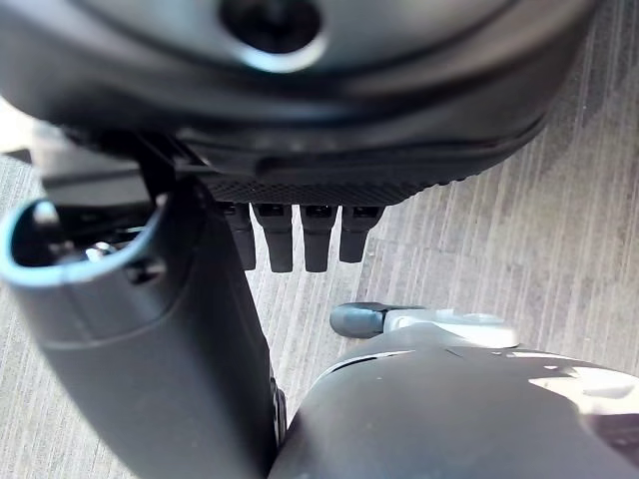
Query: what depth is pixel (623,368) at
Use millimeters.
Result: 550
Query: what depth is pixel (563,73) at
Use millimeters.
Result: 49
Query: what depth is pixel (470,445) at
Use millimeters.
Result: 77
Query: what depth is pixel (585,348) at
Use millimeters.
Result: 548
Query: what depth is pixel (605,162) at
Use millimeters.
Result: 572
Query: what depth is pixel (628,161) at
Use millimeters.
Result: 576
